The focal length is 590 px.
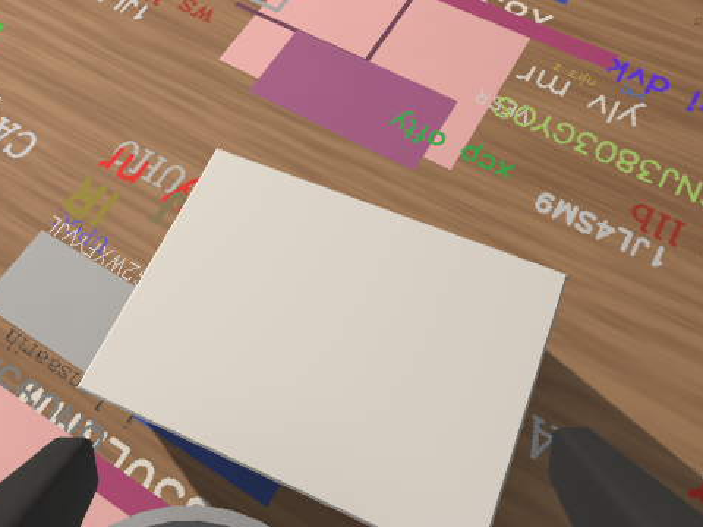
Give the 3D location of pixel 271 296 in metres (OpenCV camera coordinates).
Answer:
(-0.024, 0.010, 0.179)

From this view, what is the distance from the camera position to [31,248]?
24.9cm

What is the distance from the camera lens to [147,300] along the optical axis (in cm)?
17.8

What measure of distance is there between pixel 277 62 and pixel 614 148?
6.36 inches

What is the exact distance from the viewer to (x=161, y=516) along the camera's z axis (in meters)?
0.123

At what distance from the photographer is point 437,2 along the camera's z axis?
0.984ft

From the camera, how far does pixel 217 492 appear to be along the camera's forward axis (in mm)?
211

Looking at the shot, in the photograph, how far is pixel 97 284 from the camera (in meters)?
0.242

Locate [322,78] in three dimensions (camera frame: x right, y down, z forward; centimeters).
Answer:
(-1.4, -8.9, 28.2)

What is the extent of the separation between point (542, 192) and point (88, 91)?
8.58 inches

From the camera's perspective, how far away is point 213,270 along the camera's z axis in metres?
0.182

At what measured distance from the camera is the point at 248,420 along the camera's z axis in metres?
0.164

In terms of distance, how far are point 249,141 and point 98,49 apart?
97 millimetres

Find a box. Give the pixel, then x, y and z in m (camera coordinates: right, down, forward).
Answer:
[334,347], at (-0.005, 0.025, 0.172)
